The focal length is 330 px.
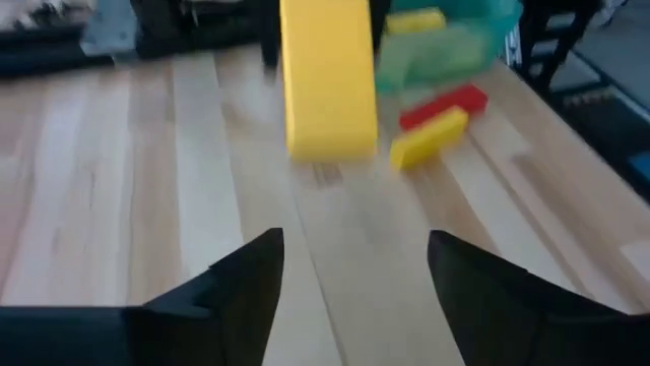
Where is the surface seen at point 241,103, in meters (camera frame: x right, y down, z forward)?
(-0.086, -0.082, 0.328)

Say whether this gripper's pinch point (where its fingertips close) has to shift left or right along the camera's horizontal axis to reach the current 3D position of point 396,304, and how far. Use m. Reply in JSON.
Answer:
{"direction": "right", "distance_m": 0.035}

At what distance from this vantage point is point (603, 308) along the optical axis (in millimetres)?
59

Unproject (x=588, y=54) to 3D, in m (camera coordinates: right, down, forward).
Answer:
(1.422, -0.717, 1.775)

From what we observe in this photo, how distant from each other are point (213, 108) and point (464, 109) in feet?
0.798

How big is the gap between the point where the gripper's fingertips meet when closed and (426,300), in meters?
0.135

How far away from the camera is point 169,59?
36.7 centimetres

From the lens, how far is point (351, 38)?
0.109 metres

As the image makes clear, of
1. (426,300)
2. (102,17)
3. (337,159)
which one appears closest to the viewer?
(337,159)

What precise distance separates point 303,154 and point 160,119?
261 mm

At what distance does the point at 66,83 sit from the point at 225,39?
0.171m

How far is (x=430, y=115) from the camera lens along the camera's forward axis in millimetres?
307

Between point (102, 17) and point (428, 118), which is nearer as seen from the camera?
point (428, 118)

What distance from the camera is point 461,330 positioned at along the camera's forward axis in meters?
0.084

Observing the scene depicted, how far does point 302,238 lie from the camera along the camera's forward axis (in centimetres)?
24.3

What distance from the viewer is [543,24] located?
1.537ft

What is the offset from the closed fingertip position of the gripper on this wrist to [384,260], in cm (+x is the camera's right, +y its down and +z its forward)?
(3.0, 3.4, 12.5)

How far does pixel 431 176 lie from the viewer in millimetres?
279

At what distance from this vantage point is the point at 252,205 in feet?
0.848

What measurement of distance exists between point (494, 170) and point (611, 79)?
194.8 centimetres

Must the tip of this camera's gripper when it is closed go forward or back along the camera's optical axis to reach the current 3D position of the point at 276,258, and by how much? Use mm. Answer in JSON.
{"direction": "back", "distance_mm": 19}

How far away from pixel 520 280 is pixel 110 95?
386 mm

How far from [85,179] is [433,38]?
0.329m

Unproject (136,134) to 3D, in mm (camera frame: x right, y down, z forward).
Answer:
(-175, -47, 299)

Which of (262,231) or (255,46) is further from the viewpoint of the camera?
(255,46)

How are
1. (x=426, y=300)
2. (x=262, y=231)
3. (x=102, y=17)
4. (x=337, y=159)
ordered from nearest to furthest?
(x=337, y=159), (x=426, y=300), (x=262, y=231), (x=102, y=17)

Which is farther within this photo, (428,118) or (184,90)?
(184,90)
